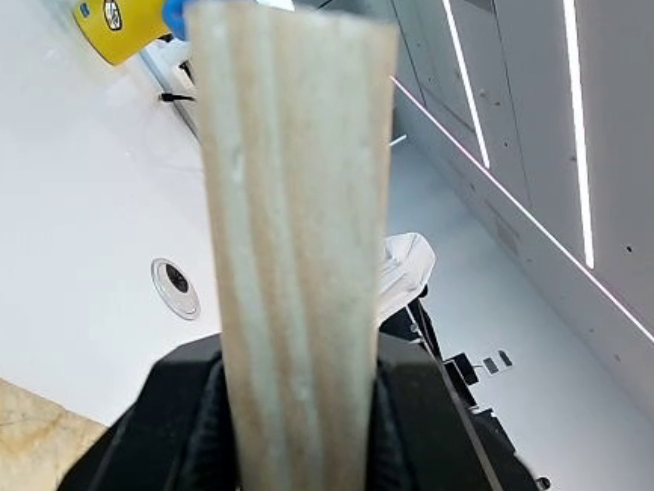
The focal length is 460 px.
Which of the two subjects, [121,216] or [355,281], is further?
[121,216]

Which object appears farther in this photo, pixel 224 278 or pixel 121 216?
pixel 121 216

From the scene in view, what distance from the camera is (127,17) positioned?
0.52 meters

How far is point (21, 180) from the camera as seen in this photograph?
0.27 metres

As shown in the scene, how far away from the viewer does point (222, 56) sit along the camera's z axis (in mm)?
58

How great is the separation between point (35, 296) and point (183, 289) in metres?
0.17

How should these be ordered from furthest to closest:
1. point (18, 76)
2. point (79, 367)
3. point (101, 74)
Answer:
point (101, 74) > point (18, 76) > point (79, 367)

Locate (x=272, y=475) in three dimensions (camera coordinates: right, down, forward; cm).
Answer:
(-0.8, 3.5, 6.6)

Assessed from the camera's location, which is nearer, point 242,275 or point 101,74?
point 242,275

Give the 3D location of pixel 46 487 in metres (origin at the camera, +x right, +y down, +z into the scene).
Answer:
(-0.099, 0.085, 0.145)

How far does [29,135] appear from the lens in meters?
0.31

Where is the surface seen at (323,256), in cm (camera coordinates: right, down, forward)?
(0.0, 0.2, 6.2)

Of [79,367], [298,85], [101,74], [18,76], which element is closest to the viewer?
[298,85]

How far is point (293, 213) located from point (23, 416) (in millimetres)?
155

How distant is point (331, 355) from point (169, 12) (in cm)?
54.0

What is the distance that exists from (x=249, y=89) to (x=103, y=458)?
0.164ft

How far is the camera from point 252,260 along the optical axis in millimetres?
62

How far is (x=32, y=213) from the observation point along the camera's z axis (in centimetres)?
26.2

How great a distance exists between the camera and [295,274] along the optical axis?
62 mm

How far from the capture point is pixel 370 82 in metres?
0.06

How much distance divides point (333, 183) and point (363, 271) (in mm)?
12

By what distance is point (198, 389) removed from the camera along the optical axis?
0.208 ft

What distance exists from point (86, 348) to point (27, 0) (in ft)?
1.18
